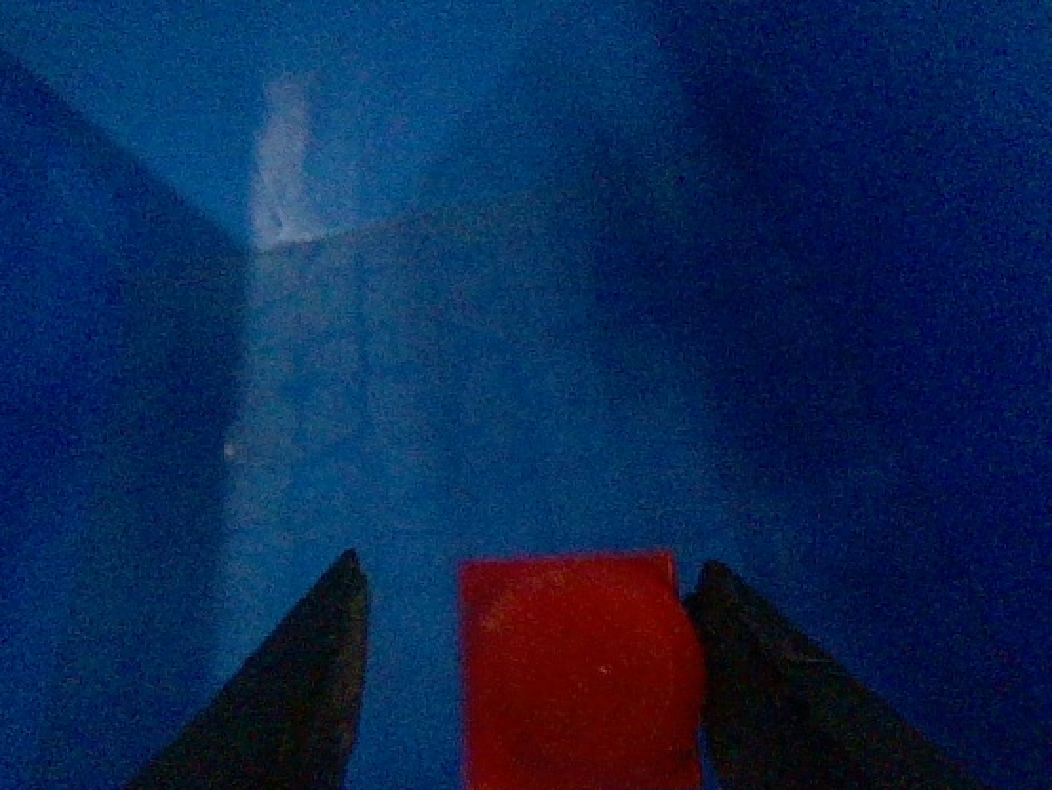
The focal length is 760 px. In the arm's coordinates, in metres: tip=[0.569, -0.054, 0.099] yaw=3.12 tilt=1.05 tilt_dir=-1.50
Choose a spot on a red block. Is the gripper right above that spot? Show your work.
Red block: pixel (581, 672)
Where the gripper would land: (525, 578)
Offset right in the image ≈ 0.007 m
Offset up in the image ≈ -0.014 m
Image right, in the arm's axes = (cos(yaw), sin(yaw)) = (cos(3.12), sin(3.12)) = (-1.000, 0.022)
Image up, in the arm's axes = (-sin(yaw), cos(yaw)) = (-0.022, -1.000)
Move = offset right × image right + offset up × image up = 0.007 × (-1.000, 0.022) + (-0.014) × (-0.022, -1.000) = (-0.007, 0.014) m
New position = tip + move = (0.569, -0.054) + (-0.007, 0.014) = (0.562, -0.040) m
Length of the move = √((-0.007)² + 0.014²) = 0.016 m
Lined up (within 0.02 m)? 0.016 < 0.02, so yes
